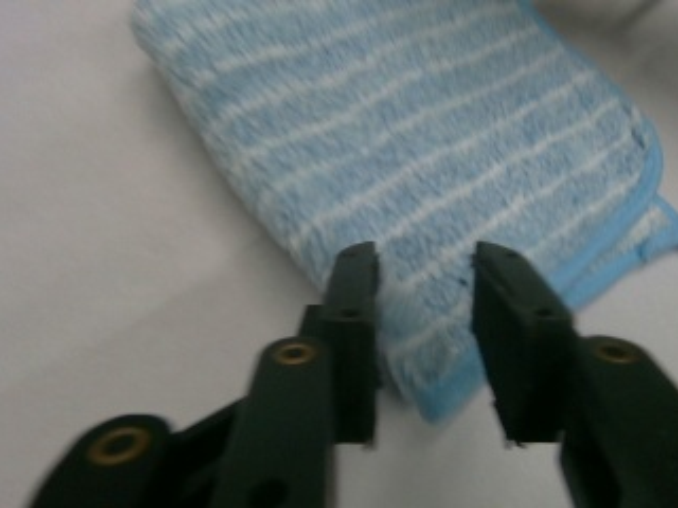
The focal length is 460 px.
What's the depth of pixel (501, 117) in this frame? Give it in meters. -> 0.169
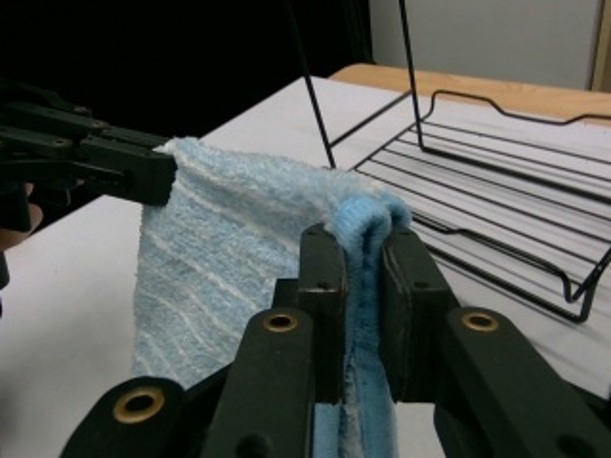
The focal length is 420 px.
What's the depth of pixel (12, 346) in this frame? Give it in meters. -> 0.353
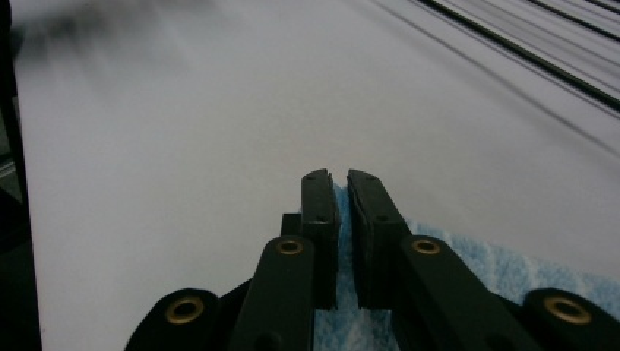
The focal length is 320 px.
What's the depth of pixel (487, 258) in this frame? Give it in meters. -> 0.116
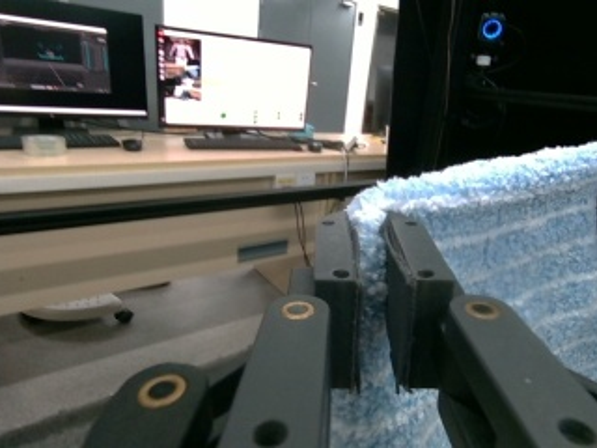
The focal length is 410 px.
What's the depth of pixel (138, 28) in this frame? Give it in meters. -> 1.458
